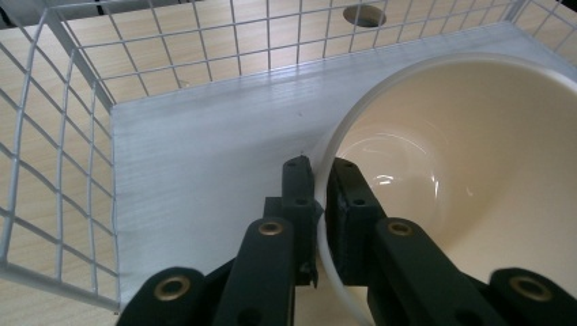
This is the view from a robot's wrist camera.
At which pixel can you see a mug, and how far away, in m?
[476, 177], 0.161 metres
Is the distance from the camera to the spot at [59, 230] smaller than the distance from the camera to the spot at [305, 16]?
yes
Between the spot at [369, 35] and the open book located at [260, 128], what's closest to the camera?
not in frame
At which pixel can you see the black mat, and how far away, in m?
not found
Camera-to-spot at [456, 235] range in m? Leave out the unit.
0.167
